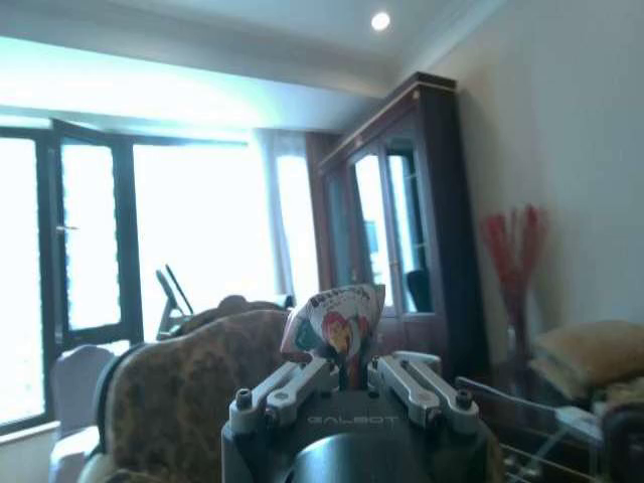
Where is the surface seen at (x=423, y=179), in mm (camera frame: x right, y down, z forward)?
(709, -362, 2372)

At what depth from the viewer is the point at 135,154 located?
3.022m

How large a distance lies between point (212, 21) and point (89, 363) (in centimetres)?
202.6

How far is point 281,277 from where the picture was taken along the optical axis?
349.8 cm

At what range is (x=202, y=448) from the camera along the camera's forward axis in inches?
46.88

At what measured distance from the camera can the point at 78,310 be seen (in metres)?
2.632

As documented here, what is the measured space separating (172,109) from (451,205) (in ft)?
7.986

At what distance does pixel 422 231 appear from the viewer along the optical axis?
246.8 cm

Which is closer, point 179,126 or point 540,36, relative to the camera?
point 540,36

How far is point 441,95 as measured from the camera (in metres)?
2.485

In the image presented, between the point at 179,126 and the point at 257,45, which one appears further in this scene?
the point at 179,126

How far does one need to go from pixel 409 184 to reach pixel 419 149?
236 millimetres

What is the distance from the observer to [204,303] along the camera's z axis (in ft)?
10.268

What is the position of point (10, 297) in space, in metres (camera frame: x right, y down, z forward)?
(-2.347, 0.289, 2.413)

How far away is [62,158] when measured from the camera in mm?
2681

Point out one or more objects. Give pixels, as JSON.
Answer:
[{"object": "snack wrapper", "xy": [333, 317]}]

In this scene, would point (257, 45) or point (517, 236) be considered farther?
point (257, 45)

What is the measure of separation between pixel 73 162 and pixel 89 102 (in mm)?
423
